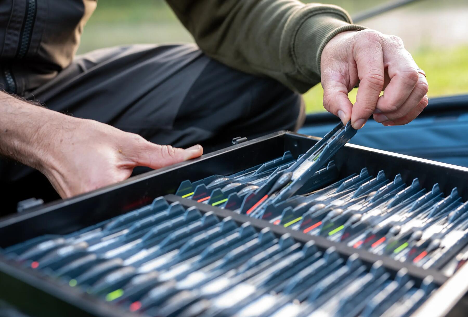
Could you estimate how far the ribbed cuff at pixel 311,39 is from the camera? 70.6 centimeters.
